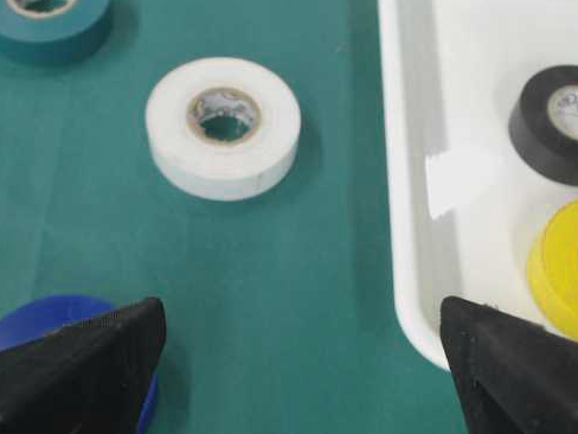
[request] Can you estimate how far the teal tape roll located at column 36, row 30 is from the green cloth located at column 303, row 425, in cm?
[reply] 24.2 centimetres
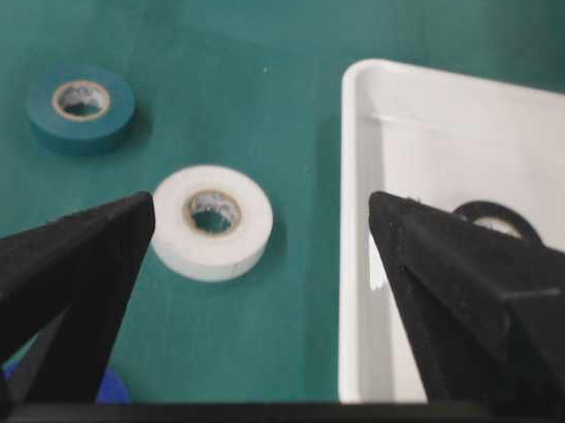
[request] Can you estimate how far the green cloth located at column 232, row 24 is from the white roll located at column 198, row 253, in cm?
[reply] 23.8 centimetres
